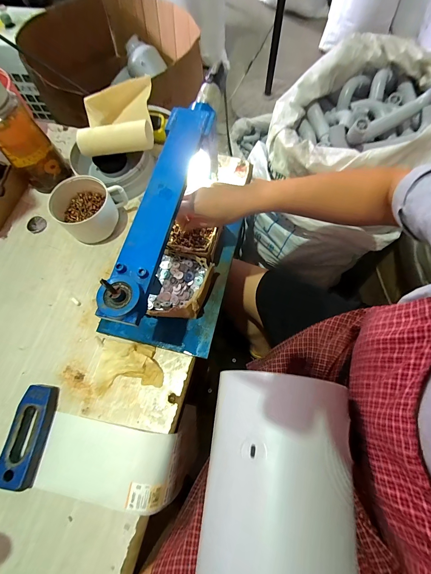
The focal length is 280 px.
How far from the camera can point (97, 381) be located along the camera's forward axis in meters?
0.47

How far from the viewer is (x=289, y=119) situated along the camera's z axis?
0.53m

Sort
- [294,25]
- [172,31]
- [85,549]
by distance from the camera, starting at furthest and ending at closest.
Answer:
[294,25] > [172,31] > [85,549]

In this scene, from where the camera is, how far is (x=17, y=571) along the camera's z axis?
1.261 feet

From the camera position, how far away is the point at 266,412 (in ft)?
0.88

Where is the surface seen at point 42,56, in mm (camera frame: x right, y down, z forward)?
(-883, -1178, 1404)

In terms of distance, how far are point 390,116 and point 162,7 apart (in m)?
1.08

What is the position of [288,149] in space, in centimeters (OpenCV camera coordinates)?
(13.4, -25.3, 50.4)

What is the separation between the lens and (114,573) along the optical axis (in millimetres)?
384

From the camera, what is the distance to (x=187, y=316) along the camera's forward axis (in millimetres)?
466

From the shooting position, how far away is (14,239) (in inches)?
22.58

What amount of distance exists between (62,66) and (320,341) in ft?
6.26

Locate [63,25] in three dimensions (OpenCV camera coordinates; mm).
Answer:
(-724, -1249, 1312)

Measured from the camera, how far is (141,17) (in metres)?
1.13

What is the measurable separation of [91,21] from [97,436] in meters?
1.79

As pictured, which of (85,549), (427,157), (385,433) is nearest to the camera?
(385,433)

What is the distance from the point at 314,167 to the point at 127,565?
2.223ft

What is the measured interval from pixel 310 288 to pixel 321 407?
42.8 cm

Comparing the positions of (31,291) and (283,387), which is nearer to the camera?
(283,387)

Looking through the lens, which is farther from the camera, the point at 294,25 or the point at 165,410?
the point at 294,25

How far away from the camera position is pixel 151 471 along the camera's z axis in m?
0.41

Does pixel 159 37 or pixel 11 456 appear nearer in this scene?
pixel 11 456

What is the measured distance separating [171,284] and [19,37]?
1.68 m
